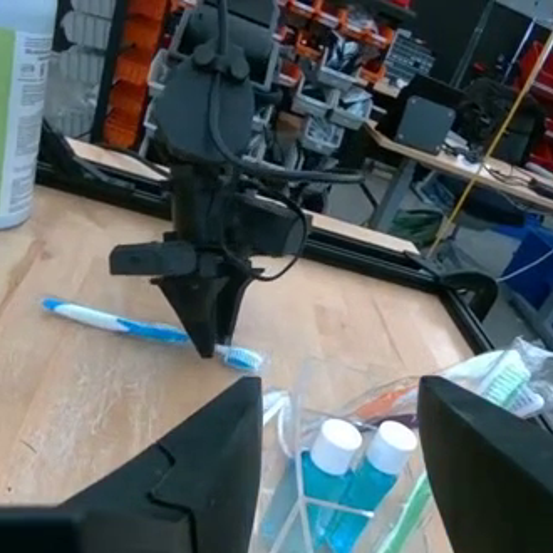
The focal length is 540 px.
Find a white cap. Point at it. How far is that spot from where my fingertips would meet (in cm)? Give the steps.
Where the fingertips would meet: at (340, 396), depth ≈ 10.9 cm
White cap: at (339, 441), depth ≈ 27.4 cm
Ahead = object depth - fingertip depth = 27.4 - 10.9 = 16.5 cm
Right of the fingertips ≈ 1.6 cm
Down from the fingertips ≈ 5.1 cm
Distance = √(ahead² + right² + down²) = √(16.5² + 1.6² + 5.1²) = 17.3 cm
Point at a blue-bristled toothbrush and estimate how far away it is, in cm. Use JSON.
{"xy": [242, 359], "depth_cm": 46.8}
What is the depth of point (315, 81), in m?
2.06
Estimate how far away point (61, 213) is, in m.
0.58
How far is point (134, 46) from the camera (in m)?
2.38
